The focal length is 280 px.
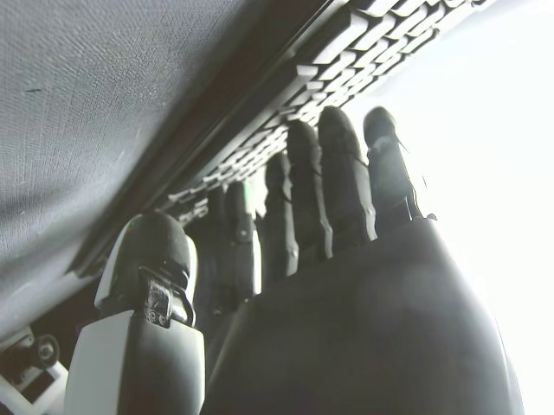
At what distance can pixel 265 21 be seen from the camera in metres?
0.09

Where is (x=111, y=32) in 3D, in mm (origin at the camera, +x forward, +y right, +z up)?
(59, -39, 40)

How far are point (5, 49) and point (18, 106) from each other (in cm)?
1.8

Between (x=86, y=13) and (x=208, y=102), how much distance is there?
0.06m

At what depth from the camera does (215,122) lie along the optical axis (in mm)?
118

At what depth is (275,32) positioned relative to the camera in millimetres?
89

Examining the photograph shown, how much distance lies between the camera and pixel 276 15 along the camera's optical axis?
0.09 m

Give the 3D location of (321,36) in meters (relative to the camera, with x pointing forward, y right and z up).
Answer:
(0.091, 0.008, 0.059)

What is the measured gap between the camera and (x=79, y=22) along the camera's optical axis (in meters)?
0.05

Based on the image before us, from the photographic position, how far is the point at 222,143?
5.23 inches

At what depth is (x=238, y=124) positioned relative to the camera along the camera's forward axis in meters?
0.12

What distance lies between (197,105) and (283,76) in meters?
0.04

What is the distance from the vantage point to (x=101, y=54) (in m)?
0.06

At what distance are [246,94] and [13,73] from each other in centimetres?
6.7

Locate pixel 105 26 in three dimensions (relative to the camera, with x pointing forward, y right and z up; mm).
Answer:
(57, -39, 40)

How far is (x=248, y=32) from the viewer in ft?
0.30
